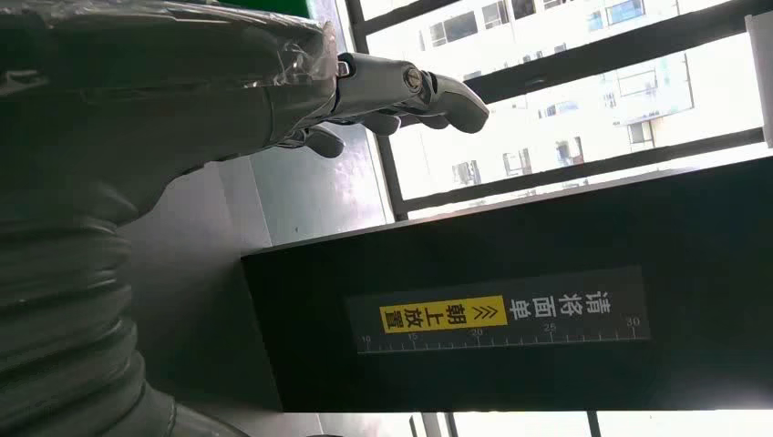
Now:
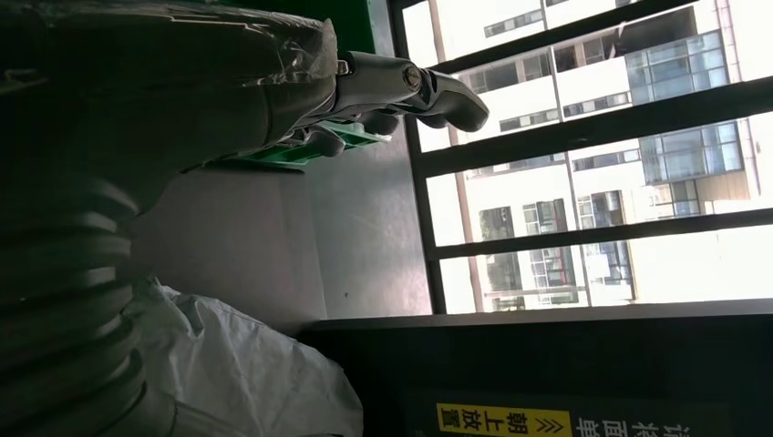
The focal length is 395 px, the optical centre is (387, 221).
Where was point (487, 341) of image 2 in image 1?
[422, 239]
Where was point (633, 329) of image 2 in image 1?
[557, 206]
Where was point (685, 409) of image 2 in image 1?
[604, 276]
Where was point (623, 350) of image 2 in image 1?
[548, 229]
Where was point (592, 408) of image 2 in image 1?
[523, 289]
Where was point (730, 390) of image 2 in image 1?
[643, 252]
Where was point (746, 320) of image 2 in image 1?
[655, 184]
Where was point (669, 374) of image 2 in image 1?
[590, 246]
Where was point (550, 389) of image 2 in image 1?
[483, 277]
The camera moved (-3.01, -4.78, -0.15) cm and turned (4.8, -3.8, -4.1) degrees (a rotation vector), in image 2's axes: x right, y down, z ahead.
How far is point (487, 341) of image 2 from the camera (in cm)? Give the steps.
Same point in image 1: (422, 239)
Lens distortion: small
Corrected for the turn = (422, 239) rotated by (-4.8, 3.8, 4.1) degrees = (446, 276)
Shift in y = 276 − 341 = -65 px
Pixels from centre = 276 − 221 = 55 px
Depth = (focal length × move down − pixels from centre × move ahead) ÷ shift = (395 × (-4.78) − 55 × (-0.15)) ÷ (-65) = (-1888.1 − (-8.25)) ÷ (-65) = -1879.85 ÷ (-65) = 28.9 cm
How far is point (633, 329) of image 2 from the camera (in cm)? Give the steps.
Same point in image 1: (557, 206)
Lens distortion: small
Corrected for the turn = (557, 206) rotated by (-4.8, 3.8, 4.1) degrees = (589, 253)
Shift in y = 253 − 329 = -76 px
Pixels from centre = 253 − 221 = 32 px
Depth = (focal length × move down − pixels from centre × move ahead) ÷ shift = (395 × (-4.78) − 32 × (-0.15)) ÷ (-76) = (-1888.1 − (-4.8)) ÷ (-76) = -1883.3 ÷ (-76) = 24.8 cm
